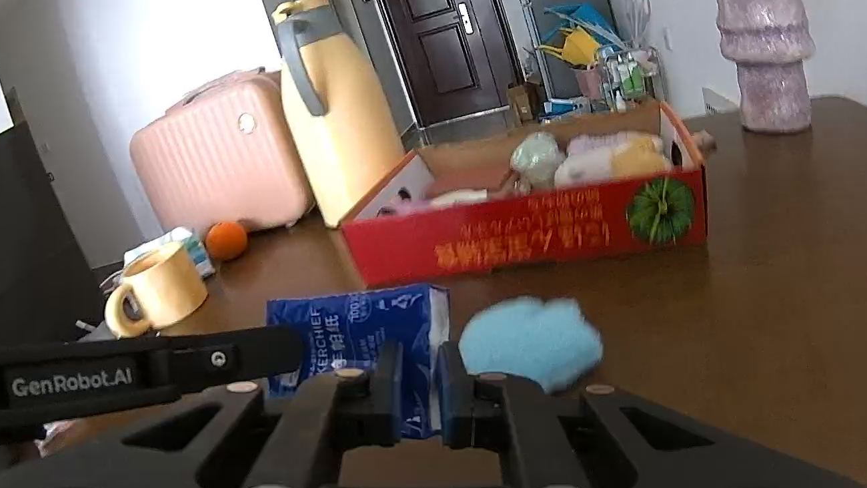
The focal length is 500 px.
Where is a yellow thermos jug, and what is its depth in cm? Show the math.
Location: (337, 113)
Edge pixels: (287, 123), (381, 88)
Span in the image = sqrt((381 - 287)^2 + (123 - 88)^2) = 100 px
True span ≈ 13.4 cm
Distance from the camera = focal length * true span / span in the image = 500 * 13.4 / 100 = 67.0 cm
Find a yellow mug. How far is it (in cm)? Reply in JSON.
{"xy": [163, 282], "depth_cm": 54.3}
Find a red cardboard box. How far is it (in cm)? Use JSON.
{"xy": [585, 221], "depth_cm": 38.6}
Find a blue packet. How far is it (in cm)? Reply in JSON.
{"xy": [344, 330], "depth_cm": 17.1}
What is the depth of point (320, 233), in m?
0.687
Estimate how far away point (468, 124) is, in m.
4.653
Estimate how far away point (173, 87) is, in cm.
300.8
